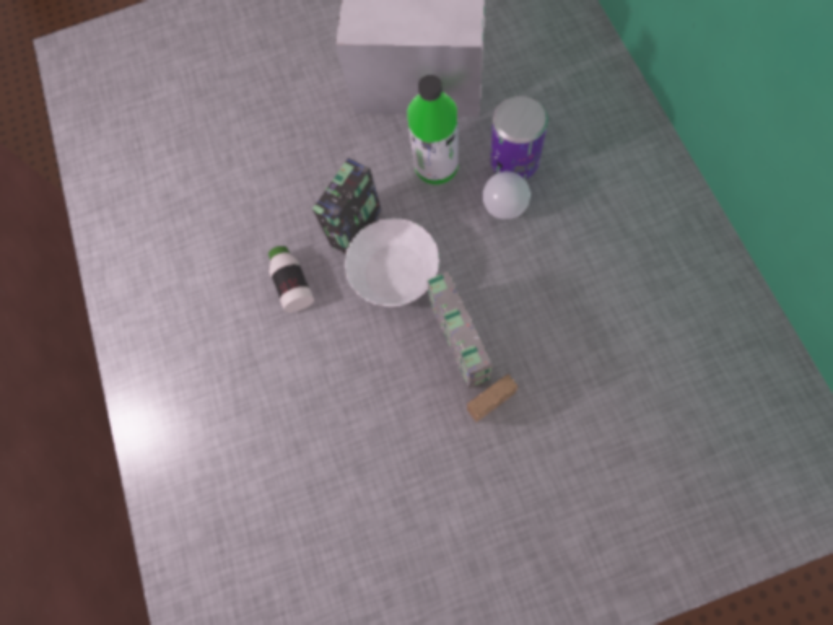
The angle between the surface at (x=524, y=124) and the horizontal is 0 deg.
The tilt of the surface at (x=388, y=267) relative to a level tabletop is 0 deg.
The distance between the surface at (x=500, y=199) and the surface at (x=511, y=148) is 2.7 inches.
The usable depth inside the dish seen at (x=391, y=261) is 1.5 inches.
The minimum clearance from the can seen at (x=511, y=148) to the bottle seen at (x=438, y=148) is 1.9 inches.
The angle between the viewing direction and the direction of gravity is 18 deg.
